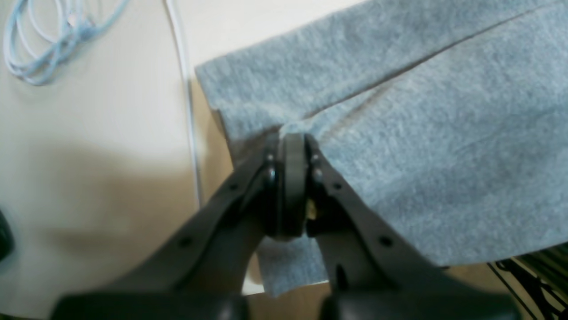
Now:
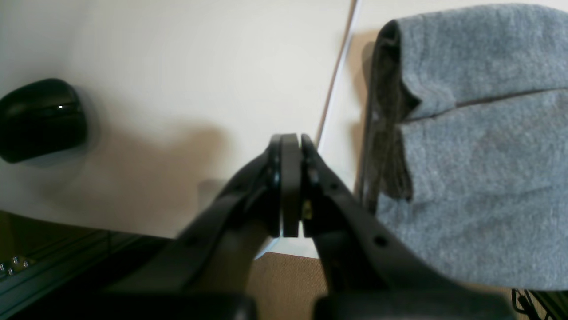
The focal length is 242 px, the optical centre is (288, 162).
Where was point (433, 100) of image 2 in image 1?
[250, 128]
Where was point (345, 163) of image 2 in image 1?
hidden
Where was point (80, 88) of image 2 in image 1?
out of view
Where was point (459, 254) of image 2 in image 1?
hidden
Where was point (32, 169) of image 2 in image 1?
out of view
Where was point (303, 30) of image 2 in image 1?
[143, 88]
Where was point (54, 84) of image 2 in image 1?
out of view
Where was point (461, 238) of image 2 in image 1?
hidden
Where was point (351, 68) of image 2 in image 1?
[194, 112]
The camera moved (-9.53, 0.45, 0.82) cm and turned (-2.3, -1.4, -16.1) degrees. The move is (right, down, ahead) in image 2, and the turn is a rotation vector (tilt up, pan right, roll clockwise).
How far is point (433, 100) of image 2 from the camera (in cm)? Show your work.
Same point in image 1: (250, 128)
Lens distortion: small
Corrected for the turn = (250, 128) rotated by (2.3, 1.4, 16.1) degrees = (268, 110)
Parallax in x = 268 - 433 = -165 px
Pixels from centre = 268 - 288 = -20 px
Depth = (focal length * move right - pixels from centre * move ahead) / parallax = (242 * (-9.53) - (-20) * 0.82) / (-165) = (-2306.26 - (-16.4)) / (-165) = -2289.86 / (-165) = 13.9 cm
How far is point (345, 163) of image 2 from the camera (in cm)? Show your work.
Same point in image 1: hidden, so can't triangulate
Depth: about 18.0 cm
